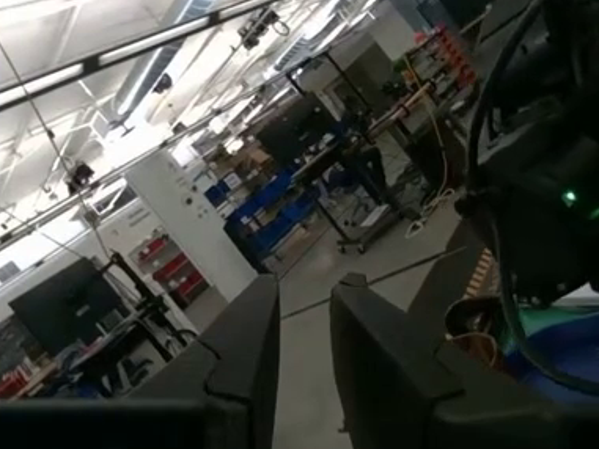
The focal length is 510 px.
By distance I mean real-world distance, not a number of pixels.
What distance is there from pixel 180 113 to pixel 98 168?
0.99 metres

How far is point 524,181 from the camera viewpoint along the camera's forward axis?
0.30m

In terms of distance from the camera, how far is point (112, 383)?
3.15 meters

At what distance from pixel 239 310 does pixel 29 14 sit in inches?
153.90

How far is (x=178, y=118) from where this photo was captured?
5.11 meters

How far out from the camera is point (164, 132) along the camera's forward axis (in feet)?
16.68

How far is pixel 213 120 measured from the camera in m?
5.20

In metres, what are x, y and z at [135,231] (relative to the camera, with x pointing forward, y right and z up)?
(4.898, -1.613, -0.069)

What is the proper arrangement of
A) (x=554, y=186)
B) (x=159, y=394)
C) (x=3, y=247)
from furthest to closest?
(x=3, y=247)
(x=554, y=186)
(x=159, y=394)

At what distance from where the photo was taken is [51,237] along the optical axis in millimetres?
4705

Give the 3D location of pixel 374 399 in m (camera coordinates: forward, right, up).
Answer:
(0.077, 0.011, -0.026)

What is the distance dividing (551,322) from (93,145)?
5.01 metres

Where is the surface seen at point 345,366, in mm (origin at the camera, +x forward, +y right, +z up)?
(91, 8, -25)

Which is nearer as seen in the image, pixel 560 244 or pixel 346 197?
pixel 560 244

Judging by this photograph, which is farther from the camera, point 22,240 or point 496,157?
point 22,240

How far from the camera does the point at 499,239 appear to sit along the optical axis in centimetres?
32.9

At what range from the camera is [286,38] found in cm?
518.9

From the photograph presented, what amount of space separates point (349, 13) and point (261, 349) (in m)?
5.59

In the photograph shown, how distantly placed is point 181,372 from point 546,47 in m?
0.33

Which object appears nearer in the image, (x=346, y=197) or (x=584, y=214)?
(x=584, y=214)

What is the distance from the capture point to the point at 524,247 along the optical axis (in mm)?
326

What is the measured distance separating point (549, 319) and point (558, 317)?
0.01 m

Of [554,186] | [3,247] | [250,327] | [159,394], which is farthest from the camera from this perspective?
[3,247]
